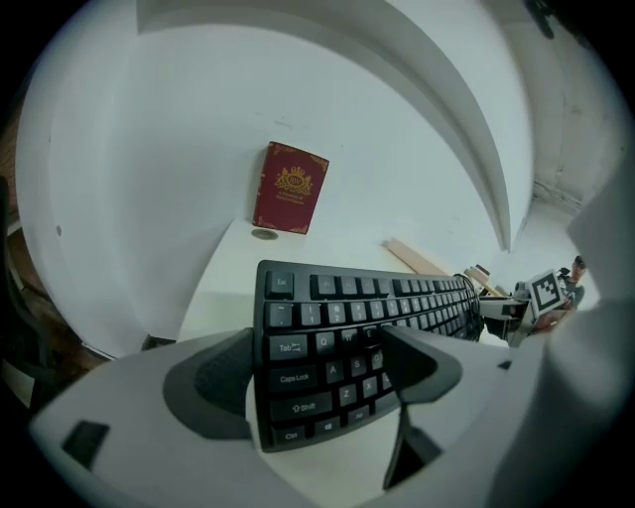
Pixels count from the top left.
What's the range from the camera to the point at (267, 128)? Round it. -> 31 centimeters
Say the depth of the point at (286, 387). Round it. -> 7 centimeters
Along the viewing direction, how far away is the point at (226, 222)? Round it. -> 39 centimeters
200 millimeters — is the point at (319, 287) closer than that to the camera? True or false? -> True
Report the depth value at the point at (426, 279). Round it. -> 14 centimeters
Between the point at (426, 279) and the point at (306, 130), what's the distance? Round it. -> 44 centimeters
